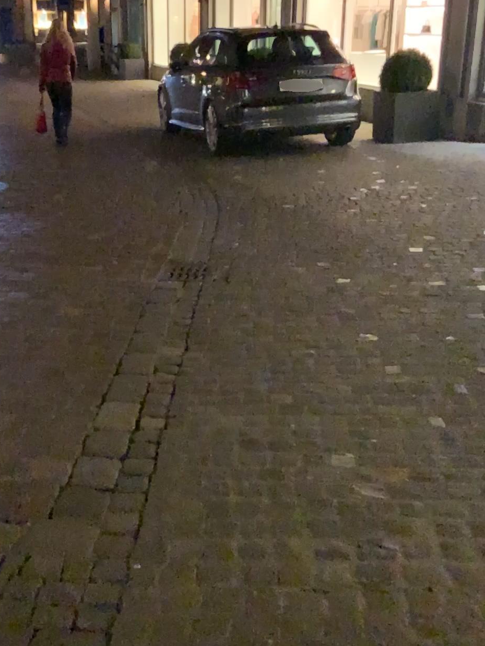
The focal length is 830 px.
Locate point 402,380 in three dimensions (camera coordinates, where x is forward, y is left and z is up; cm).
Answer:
(338, -64, -23)

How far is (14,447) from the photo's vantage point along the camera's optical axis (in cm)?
280

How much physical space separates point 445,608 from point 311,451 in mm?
877

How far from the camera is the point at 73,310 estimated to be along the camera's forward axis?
421 cm

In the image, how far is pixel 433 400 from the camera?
319cm

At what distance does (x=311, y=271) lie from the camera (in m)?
4.96

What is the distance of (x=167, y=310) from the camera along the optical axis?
428cm

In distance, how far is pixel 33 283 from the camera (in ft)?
15.2

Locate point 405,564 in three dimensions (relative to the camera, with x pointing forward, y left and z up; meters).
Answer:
(2.18, -0.42, -0.63)

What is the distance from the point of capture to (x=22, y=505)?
2463 mm

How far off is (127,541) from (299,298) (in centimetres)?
235

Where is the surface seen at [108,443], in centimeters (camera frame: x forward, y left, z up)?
(287, 47, -42)

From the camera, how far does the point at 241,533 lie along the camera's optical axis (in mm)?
2341

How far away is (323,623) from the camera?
197 cm
